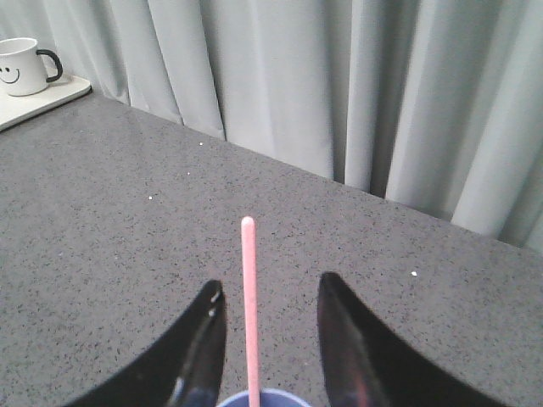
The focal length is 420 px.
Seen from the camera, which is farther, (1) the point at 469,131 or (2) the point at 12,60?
(2) the point at 12,60

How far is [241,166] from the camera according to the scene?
24.30 inches

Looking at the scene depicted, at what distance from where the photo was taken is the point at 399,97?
0.503m

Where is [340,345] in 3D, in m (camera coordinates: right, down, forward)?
(0.015, 0.031, 0.086)

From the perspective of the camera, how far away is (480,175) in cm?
46.1

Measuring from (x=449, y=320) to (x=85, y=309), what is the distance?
359 mm

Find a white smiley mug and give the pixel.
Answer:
[24,65]

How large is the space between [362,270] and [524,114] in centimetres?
22.1

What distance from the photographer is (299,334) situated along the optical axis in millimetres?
395

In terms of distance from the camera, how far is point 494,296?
16.61 inches

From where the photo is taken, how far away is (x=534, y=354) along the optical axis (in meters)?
0.372

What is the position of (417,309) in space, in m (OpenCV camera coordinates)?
(0.146, 0.114, 0.411)

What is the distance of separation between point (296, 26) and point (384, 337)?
0.460m

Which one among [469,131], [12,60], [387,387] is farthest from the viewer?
[12,60]

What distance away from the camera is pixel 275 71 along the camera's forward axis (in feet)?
1.751

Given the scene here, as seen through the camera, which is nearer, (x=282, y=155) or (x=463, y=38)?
(x=463, y=38)

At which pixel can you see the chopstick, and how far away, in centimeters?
(249, 304), 22.8 centimeters

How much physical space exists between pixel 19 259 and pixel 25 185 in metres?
0.157

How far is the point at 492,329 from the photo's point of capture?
39.2cm
